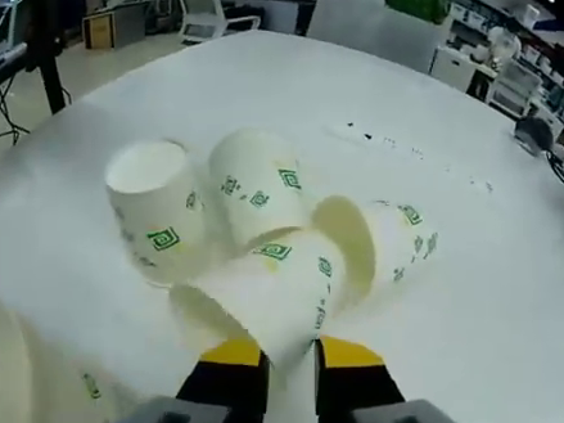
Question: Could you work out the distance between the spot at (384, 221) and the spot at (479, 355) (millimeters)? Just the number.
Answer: 151

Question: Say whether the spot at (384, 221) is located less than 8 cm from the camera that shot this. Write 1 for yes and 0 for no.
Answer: 0

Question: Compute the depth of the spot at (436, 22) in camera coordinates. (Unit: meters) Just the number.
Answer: 1.409

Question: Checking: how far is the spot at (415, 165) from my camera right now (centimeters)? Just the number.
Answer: 31.6

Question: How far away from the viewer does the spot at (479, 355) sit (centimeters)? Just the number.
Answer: 15.2

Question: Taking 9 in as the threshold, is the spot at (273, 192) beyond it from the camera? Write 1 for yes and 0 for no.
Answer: 0

